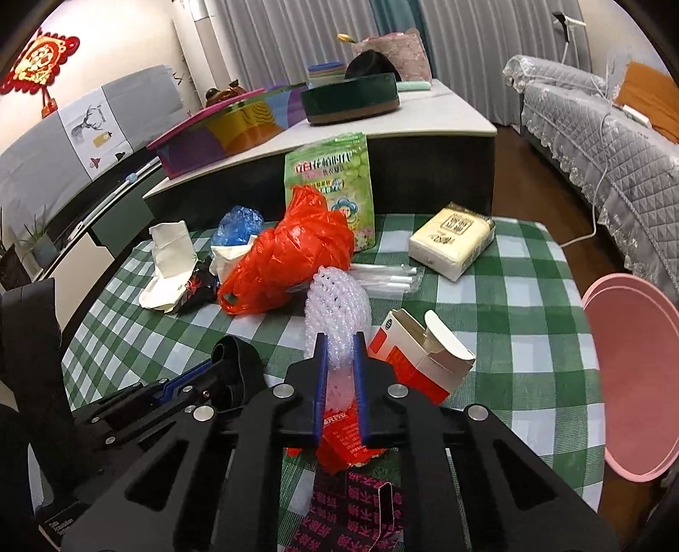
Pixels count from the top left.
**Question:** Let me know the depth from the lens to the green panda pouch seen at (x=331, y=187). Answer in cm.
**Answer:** 25.0 cm

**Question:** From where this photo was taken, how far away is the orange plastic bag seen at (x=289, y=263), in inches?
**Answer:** 6.9 in

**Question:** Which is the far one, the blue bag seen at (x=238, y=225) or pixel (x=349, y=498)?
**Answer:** the blue bag seen at (x=238, y=225)

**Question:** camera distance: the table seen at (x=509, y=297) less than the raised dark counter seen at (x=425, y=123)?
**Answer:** yep

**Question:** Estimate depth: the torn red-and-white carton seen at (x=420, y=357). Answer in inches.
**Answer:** 4.9 in

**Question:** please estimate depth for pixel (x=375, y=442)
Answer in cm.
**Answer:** 6.4 cm

